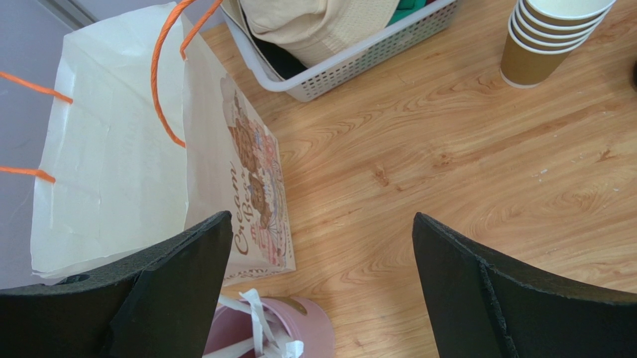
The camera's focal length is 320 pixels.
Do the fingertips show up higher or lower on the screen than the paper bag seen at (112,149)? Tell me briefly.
The fingertips are lower in the photo.

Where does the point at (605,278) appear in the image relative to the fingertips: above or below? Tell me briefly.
The point at (605,278) appears below the fingertips in the image.

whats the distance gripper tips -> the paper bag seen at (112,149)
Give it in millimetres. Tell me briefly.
Something like 264mm.

